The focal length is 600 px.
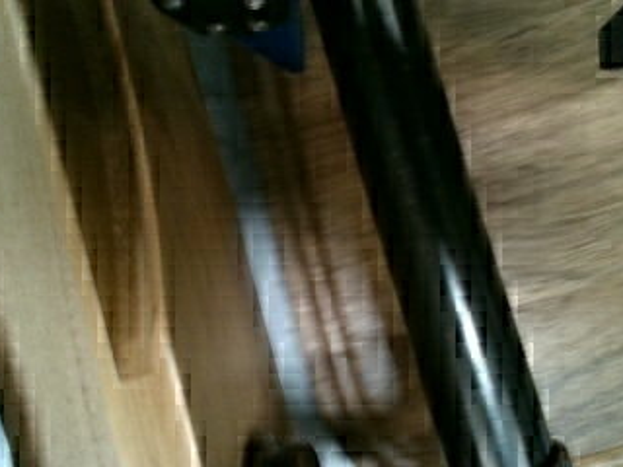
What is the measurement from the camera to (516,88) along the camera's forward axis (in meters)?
0.19

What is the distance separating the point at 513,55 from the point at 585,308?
0.274 feet

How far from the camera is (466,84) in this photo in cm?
19.3

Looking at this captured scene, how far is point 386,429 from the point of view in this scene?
18.7 cm

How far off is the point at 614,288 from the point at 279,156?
4.46 inches

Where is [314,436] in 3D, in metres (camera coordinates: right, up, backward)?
(0.001, -0.064, -0.189)

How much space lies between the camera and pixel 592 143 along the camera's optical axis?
18.8 cm

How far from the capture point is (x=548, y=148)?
0.620ft

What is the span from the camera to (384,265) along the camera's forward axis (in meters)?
0.19

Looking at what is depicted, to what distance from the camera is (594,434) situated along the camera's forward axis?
18.2 cm

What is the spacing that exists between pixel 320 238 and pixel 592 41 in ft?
0.35

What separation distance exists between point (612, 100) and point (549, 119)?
21 millimetres

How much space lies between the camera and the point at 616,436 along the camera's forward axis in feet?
0.59

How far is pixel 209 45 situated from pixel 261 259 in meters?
0.07

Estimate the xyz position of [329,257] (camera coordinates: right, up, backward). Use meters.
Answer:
(0.006, -0.008, -0.192)

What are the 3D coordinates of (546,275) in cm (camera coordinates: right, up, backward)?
(7.3, -1.3, -18.6)

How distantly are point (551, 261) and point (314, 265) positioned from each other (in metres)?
0.07

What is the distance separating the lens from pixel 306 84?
19.6 centimetres
